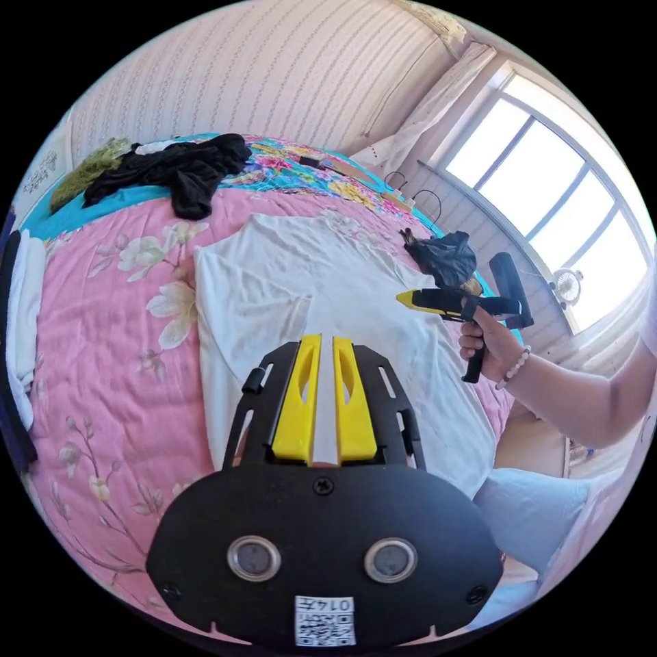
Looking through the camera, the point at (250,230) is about 326 millimetres away.
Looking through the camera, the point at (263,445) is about 60 millimetres away.
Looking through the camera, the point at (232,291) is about 264 millimetres away.
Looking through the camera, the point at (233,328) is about 240 millimetres away.
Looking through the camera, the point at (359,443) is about 63 millimetres away.
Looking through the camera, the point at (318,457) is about 201 millimetres away.
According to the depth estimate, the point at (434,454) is 253 millimetres from the camera.
